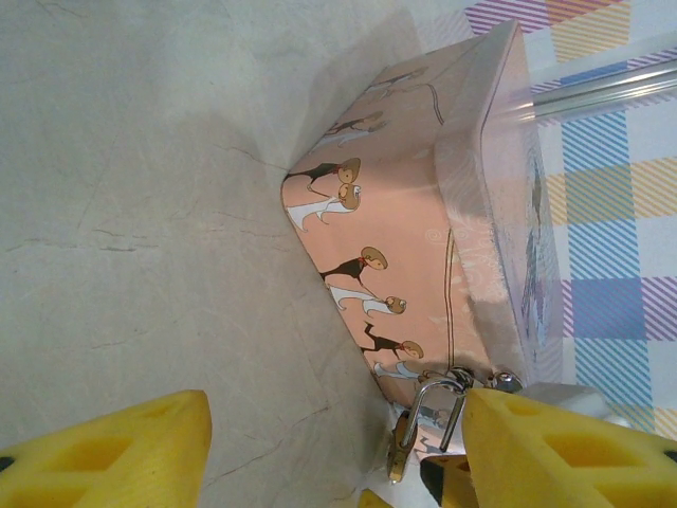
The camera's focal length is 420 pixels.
distance camera the spot at pixel <202, 24> Answer: 15.1 centimeters or so.
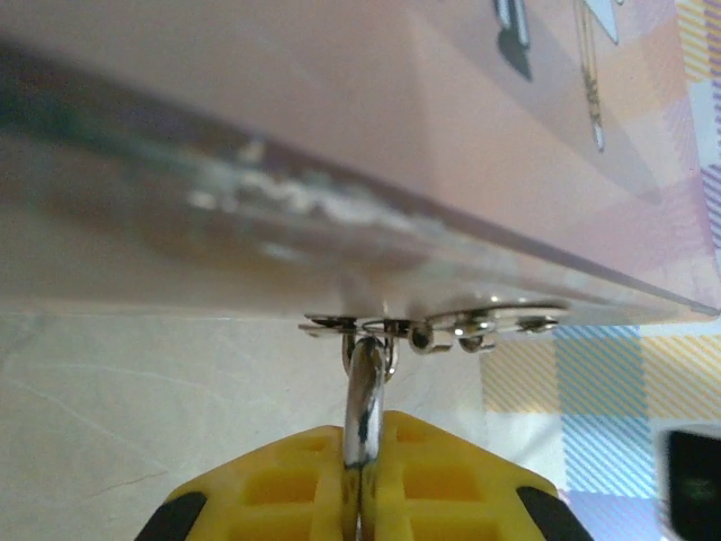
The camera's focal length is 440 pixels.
distance camera the spot at pixel <251, 454> Answer: 7.2 centimeters or so.
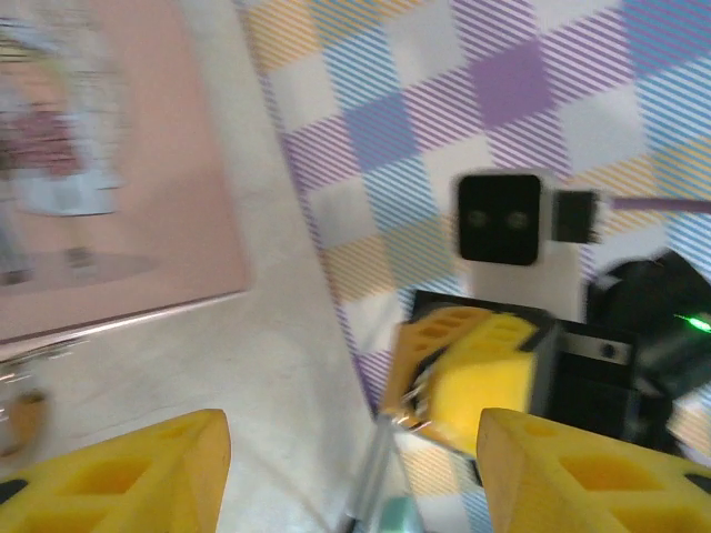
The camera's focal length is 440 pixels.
distance camera the spot at pixel <153, 376> Answer: 27.7 centimeters or so.
